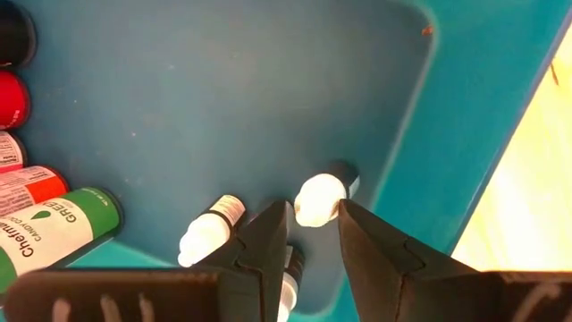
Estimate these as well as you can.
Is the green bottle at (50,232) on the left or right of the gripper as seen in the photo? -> left
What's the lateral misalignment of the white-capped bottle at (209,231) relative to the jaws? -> 4.4 centimeters left
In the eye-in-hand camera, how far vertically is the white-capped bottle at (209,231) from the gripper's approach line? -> 1.4 centimeters down
